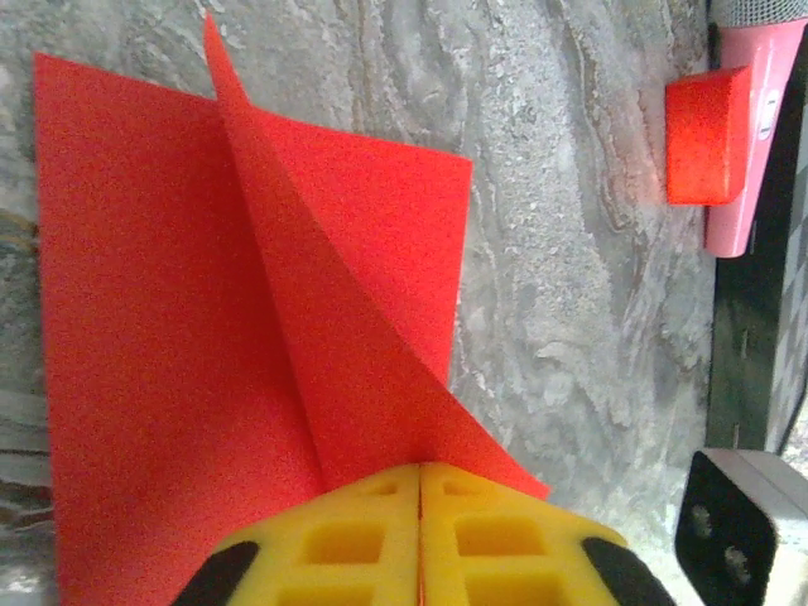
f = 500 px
* **the paper near (x=152, y=328) distance along gripper axis:** 5 mm.
* **L/R of the small red block near (x=705, y=136) w.r.t. gripper:** Right.
* **wrist-cam gripper alignment to the paper near (x=152, y=328):** 46 mm left / 31 mm up.
* **remaining gripper advance to the small red block near (x=705, y=136):** 180 mm.
